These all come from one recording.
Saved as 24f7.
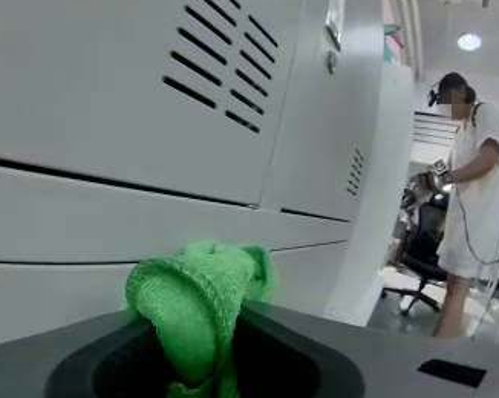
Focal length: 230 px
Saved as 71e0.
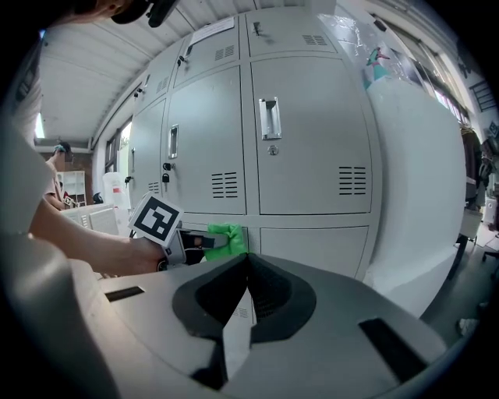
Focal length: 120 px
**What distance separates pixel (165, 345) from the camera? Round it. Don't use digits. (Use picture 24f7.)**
seven centimetres

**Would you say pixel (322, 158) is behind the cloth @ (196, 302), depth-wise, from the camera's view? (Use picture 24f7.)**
yes

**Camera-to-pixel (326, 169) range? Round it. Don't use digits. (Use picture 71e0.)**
twenty-two centimetres

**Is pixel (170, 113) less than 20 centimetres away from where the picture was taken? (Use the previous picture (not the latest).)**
yes

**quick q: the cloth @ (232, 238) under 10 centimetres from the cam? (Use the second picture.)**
no

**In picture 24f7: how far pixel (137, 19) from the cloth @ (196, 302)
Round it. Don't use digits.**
ten centimetres

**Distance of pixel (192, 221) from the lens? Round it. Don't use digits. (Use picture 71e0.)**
thirty-two centimetres

